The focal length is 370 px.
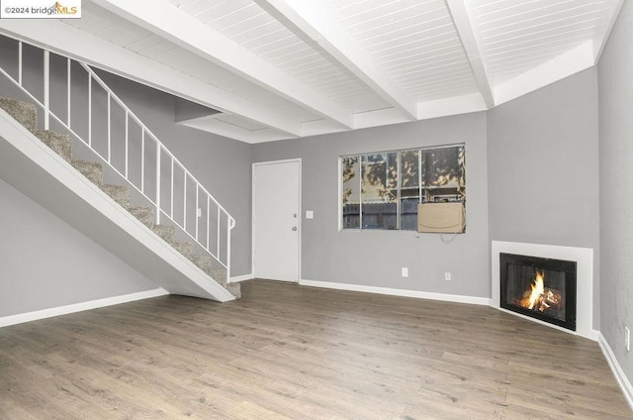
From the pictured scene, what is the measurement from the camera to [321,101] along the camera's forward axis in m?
4.77

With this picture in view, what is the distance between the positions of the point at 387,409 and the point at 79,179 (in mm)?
3137

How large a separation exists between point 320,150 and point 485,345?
380 centimetres

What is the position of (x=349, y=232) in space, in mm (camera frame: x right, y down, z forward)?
(517, 347, 5730)

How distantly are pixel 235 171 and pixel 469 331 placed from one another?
14.6ft

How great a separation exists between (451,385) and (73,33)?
157 inches

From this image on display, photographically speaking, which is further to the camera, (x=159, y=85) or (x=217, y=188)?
(x=217, y=188)

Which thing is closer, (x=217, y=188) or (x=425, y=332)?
(x=425, y=332)

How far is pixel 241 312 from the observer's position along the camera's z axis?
4320 millimetres

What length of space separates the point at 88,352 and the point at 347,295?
128 inches

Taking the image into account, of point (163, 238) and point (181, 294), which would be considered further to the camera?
point (181, 294)

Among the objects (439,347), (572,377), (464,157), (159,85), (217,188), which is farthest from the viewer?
(217,188)

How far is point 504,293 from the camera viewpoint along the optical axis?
431 cm

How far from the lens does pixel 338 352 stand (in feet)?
10.0

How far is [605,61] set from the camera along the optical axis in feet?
9.84

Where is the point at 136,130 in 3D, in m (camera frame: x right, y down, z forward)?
(-2.41, -1.07, 4.94)

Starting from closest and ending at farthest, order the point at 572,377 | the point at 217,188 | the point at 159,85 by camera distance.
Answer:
the point at 572,377
the point at 159,85
the point at 217,188

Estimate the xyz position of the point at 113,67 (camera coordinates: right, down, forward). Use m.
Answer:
(-1.85, -1.29, 3.35)

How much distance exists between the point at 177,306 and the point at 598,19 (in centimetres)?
513

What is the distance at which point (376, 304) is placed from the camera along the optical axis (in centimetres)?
475

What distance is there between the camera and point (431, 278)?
5047 millimetres

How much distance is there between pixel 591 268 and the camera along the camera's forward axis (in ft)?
11.1

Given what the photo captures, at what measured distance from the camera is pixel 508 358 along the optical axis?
2.93 metres
